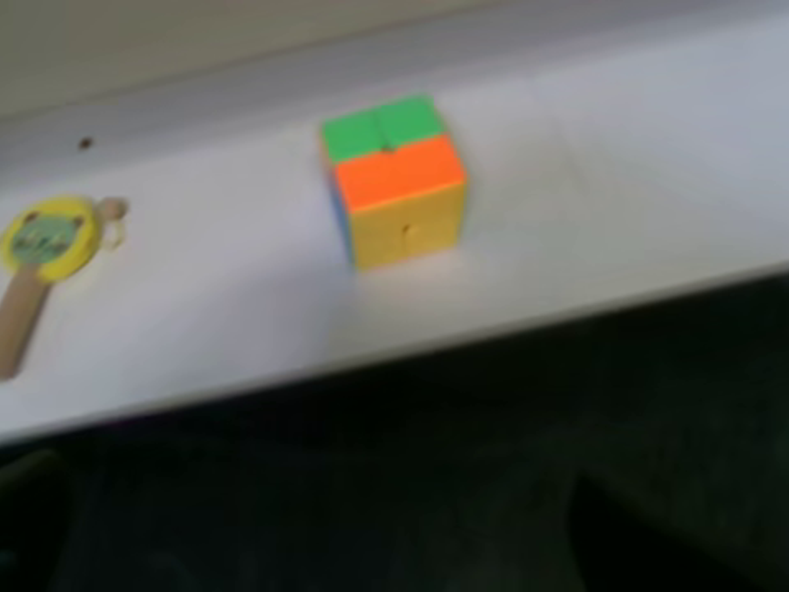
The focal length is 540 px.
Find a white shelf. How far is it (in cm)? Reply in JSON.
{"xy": [658, 148], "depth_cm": 27.5}
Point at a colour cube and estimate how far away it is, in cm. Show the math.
Pixel: (398, 178)
Opposite edges: (378, 105), (419, 253)
Apparent size = √((419 − 378)² + (253 − 105)²) = 154 px
Actual size ≈ 6.9 cm
Distance from the camera = focal length × actual size ÷ apparent size = 540 × 6.9 ÷ 154 = 24.2 cm
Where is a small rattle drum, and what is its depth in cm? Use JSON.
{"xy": [33, 272], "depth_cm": 26.8}
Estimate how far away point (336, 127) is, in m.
0.238
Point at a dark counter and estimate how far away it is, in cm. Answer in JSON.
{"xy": [461, 428], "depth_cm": 30.9}
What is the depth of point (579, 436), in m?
0.299
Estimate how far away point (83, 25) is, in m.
0.286
